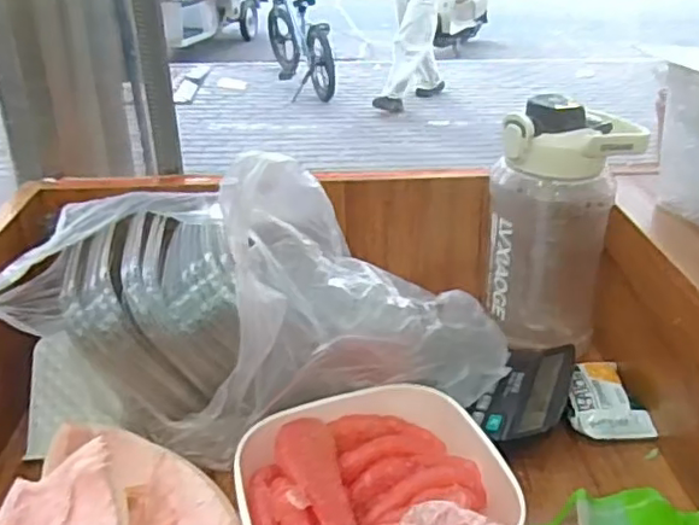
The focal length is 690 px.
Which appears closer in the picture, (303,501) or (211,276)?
(303,501)

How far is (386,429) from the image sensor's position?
0.525 m

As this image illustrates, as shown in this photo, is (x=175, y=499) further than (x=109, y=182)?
No

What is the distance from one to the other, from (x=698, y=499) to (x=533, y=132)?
0.964 ft

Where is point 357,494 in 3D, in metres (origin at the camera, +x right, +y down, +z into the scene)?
(0.007, 0.153, 0.478)

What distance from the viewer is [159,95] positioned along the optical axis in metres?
0.618

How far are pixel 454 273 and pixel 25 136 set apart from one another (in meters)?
0.442

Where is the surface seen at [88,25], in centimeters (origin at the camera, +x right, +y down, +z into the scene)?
(-27.4, -25.1, 73.8)

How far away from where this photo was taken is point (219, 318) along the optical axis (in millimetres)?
502

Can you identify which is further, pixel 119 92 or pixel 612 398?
pixel 119 92

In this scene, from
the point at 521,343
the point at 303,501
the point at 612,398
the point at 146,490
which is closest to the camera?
the point at 303,501

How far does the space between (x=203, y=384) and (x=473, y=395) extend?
0.209 m

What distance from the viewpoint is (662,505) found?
1.542ft

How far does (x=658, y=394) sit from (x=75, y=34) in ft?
2.086

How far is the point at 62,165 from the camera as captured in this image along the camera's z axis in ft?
2.213

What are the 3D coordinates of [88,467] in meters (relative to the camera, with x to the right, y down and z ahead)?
(-0.151, 0.118, 0.432)

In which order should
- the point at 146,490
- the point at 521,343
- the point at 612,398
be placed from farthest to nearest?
the point at 521,343, the point at 612,398, the point at 146,490

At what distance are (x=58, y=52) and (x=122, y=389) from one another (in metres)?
0.335

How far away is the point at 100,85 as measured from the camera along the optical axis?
0.786 m

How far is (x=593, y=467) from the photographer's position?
20.93 inches

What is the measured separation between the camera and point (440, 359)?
1.650 feet

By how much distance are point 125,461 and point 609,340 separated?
419 mm

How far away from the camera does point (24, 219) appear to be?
0.607 metres
